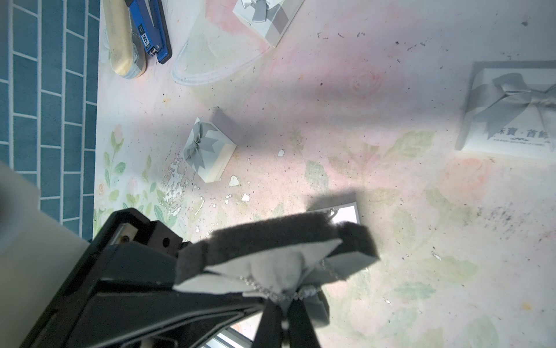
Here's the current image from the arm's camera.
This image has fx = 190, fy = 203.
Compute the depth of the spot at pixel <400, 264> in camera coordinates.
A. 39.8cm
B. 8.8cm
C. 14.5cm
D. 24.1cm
D.
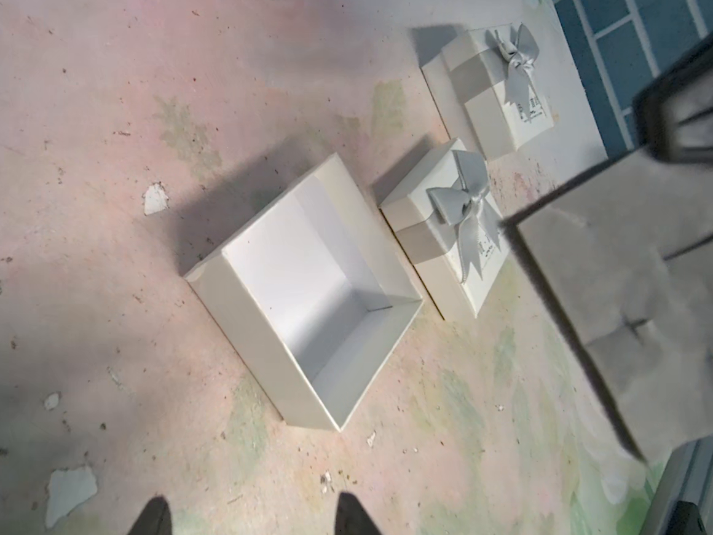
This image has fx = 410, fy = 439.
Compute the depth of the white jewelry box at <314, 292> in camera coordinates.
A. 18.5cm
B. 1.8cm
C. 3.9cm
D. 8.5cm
A.
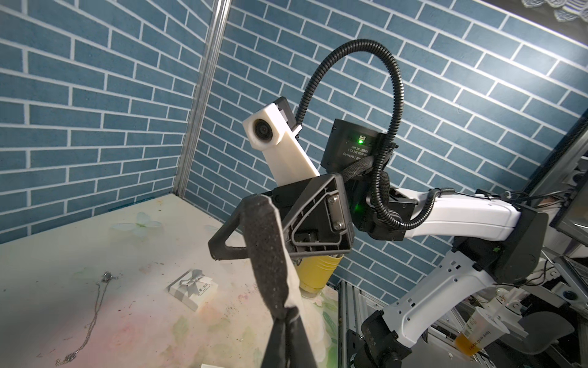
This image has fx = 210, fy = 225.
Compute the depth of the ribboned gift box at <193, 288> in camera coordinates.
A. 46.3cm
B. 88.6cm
A.
